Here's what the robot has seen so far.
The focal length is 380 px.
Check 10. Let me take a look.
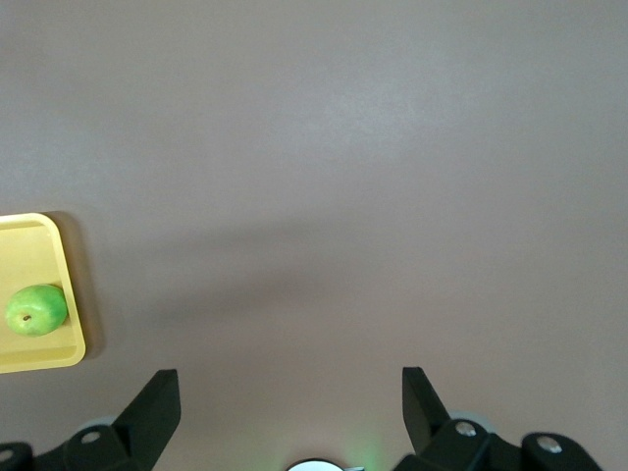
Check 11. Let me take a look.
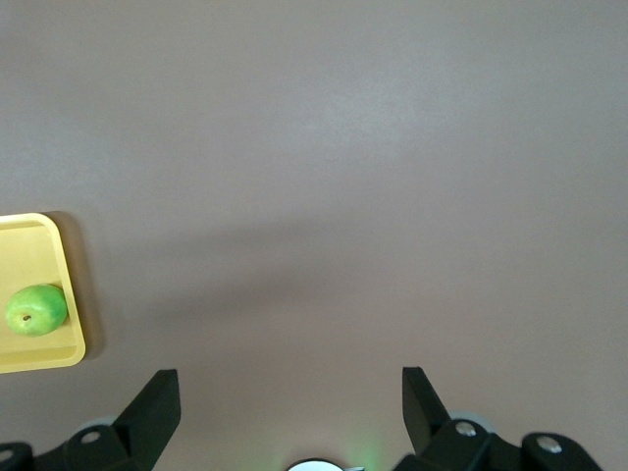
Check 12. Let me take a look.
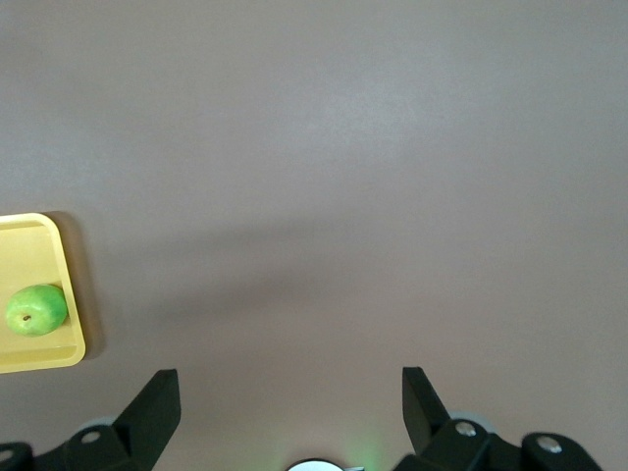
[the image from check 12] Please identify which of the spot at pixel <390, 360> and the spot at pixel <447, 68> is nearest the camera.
spot at pixel <447, 68>

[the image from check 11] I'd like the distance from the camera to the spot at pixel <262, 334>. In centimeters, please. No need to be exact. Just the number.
66

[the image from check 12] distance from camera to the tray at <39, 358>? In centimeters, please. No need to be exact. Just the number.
65

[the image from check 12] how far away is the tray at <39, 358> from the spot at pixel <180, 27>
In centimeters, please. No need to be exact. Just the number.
60

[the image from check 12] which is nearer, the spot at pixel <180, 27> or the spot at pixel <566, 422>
spot at pixel <180, 27>

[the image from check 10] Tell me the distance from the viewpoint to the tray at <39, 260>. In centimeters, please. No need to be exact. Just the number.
62

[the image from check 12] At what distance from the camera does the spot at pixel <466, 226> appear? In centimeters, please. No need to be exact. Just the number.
62

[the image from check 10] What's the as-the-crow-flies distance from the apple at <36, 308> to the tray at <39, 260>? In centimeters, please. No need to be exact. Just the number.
9

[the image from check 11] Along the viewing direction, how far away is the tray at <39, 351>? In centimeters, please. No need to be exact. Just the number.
66

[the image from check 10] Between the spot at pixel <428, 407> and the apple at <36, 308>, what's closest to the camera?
spot at pixel <428, 407>

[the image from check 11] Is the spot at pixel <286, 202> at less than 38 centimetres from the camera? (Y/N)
N

